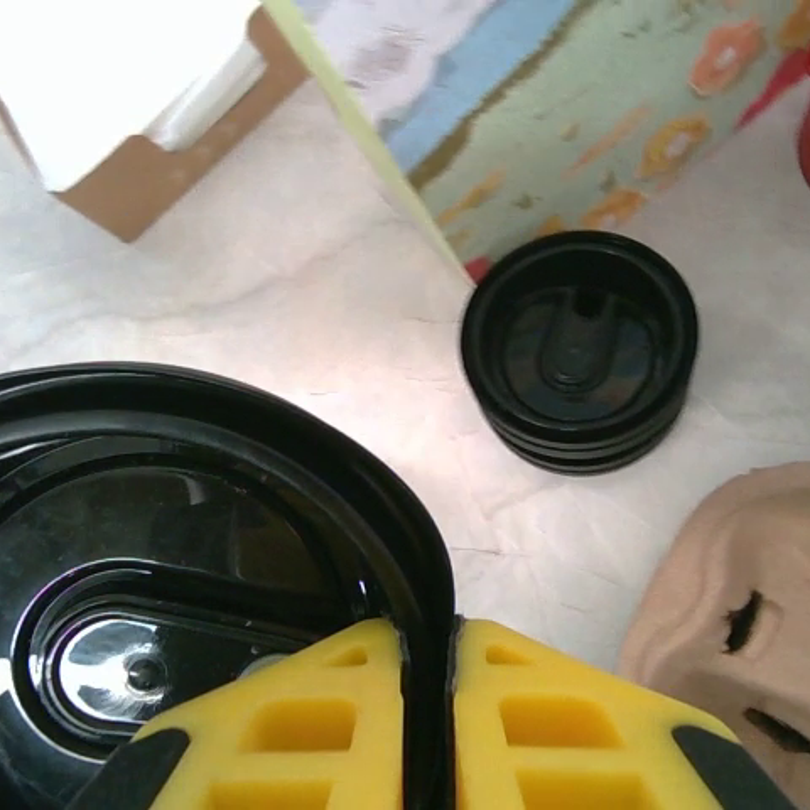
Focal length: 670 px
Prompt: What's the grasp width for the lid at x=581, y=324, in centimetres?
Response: 8.6 centimetres

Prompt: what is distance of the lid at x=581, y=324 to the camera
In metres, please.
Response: 0.270 metres

